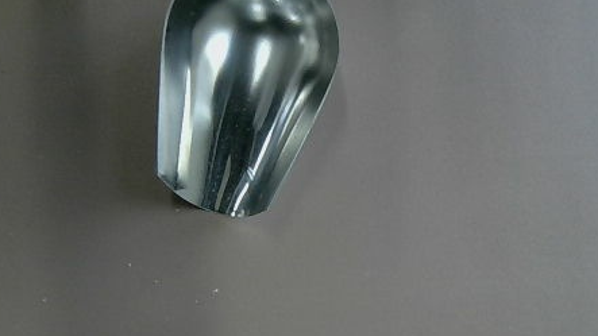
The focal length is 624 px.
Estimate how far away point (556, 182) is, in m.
0.395
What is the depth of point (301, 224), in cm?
38.5
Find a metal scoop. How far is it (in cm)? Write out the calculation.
Pixel: (249, 83)
Edges: (160, 52), (337, 62)
Size in the image = sqrt((337 - 160)^2 + (62 - 52)^2) = 177 px
Real size ≈ 9.8 cm
Distance from the camera = focal length * real size / size in the image = 624 * 9.8 / 177 = 34.5 cm
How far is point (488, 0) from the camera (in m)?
0.394
